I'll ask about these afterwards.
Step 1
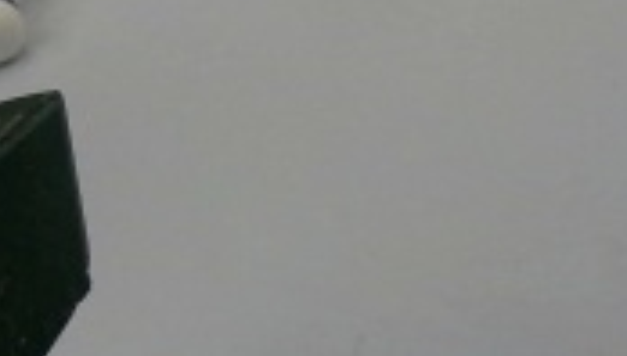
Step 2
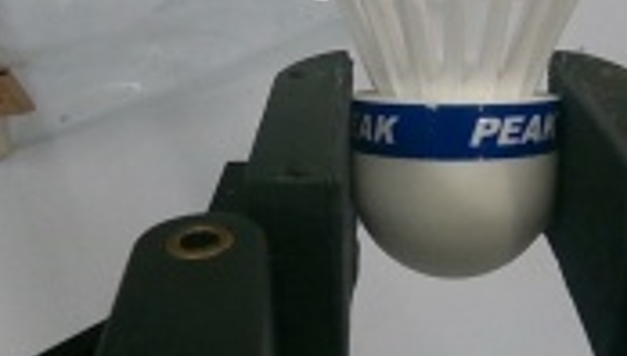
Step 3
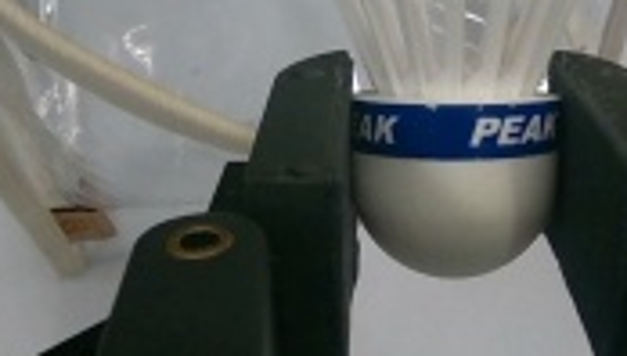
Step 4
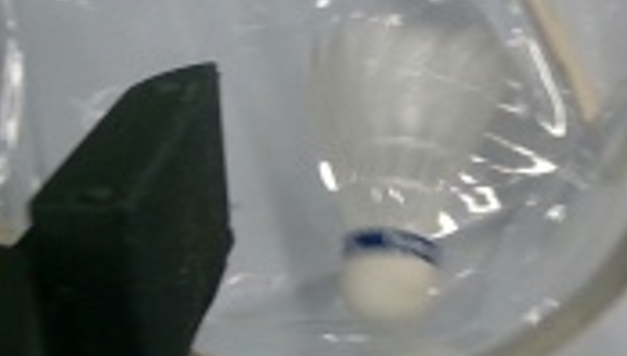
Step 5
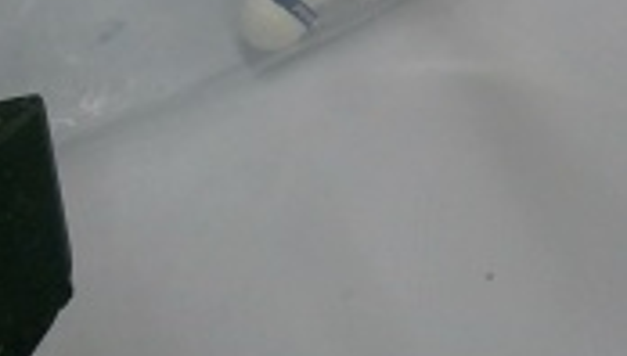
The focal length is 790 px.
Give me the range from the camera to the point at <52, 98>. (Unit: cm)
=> 30.0 cm
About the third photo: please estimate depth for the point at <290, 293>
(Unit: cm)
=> 7.7 cm
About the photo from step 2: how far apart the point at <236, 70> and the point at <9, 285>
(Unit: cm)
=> 12.4 cm
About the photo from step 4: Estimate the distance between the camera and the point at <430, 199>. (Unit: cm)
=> 31.3 cm
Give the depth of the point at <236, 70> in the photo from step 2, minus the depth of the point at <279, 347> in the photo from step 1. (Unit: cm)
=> 15.5 cm
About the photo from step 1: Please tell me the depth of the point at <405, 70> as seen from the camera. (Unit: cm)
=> 26.5 cm
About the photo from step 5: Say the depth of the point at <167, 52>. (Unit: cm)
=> 30.3 cm
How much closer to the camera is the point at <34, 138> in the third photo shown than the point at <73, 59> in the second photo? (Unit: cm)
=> 8.8 cm
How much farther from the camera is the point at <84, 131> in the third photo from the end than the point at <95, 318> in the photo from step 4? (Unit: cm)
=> 27.7 cm
